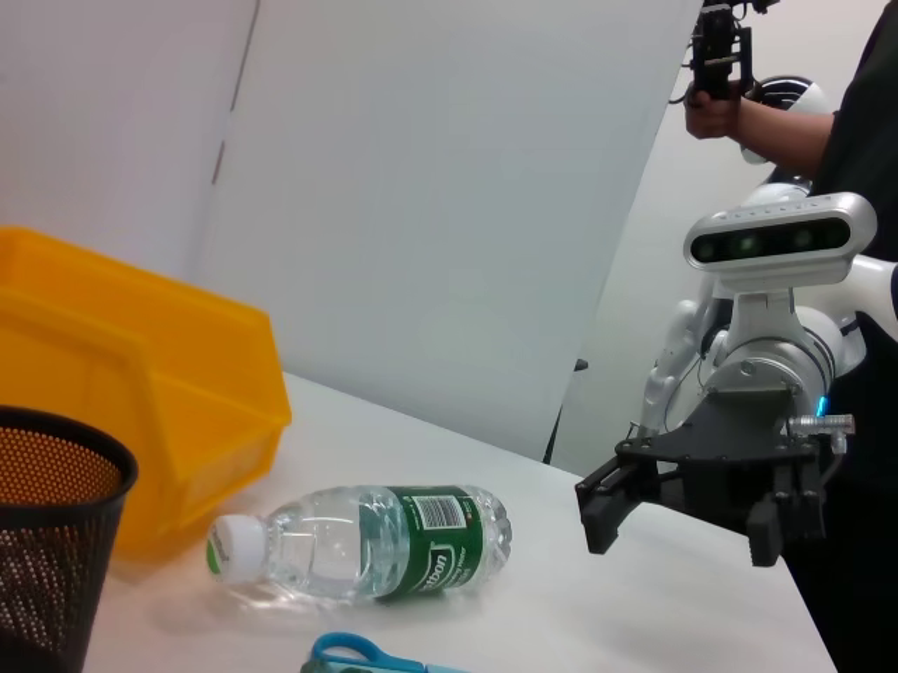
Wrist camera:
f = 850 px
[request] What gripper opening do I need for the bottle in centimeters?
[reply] Around 5.8 centimetres.
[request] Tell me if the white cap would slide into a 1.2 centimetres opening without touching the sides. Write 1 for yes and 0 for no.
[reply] 0
